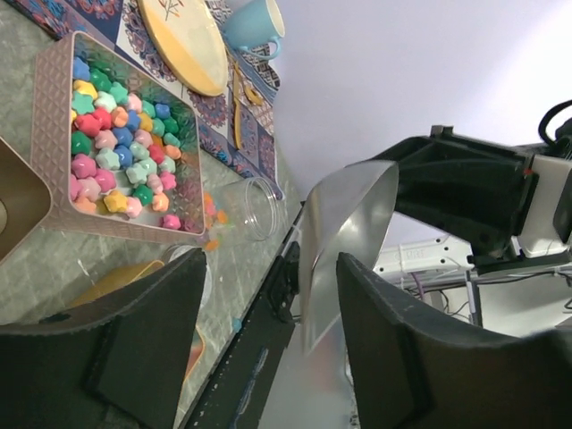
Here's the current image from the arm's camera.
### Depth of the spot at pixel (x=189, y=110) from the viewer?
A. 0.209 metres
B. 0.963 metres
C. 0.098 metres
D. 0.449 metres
D.

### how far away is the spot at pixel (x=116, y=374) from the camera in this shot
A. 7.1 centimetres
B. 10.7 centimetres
A.

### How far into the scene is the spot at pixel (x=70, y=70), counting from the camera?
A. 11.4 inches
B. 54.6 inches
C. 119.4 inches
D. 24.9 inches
A.

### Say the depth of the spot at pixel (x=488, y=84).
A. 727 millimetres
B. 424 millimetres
A.

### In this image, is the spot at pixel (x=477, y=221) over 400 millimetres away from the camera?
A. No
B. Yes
A.

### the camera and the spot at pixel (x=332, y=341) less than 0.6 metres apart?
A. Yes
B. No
B.

